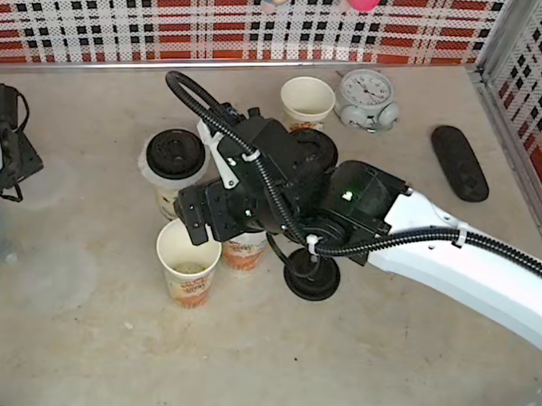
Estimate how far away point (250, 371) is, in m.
0.85
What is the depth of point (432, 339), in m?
0.88
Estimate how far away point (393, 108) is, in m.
1.10
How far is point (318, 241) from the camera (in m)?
0.51
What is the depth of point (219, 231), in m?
0.66
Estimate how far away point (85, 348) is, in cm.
86.9
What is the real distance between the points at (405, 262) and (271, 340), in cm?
44.6
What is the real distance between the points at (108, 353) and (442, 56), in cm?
91.4
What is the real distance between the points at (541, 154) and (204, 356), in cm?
75.1
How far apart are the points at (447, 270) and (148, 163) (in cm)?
49.1
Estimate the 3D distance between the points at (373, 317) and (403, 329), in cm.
4.6
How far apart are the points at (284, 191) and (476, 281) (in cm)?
17.1
